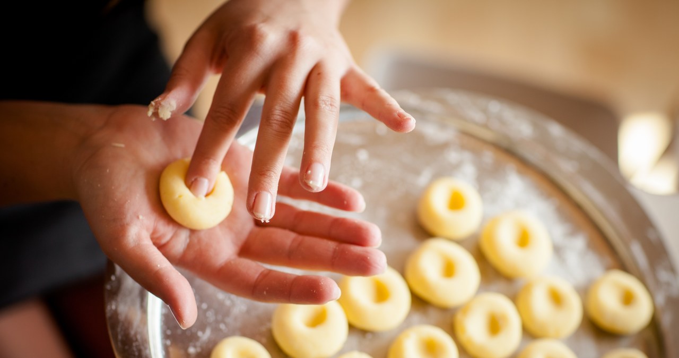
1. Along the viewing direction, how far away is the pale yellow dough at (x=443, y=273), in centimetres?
Looks like 41.0 centimetres.
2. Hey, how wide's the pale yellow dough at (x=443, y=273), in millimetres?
About 42 millimetres, judging by the image.
